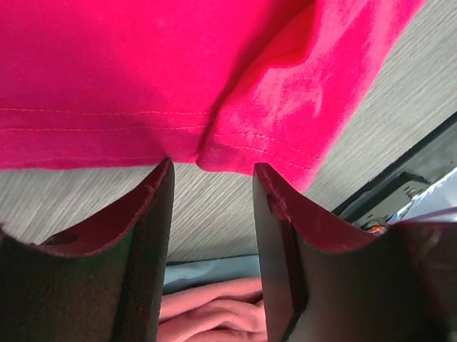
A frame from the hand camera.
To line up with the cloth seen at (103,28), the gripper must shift left.
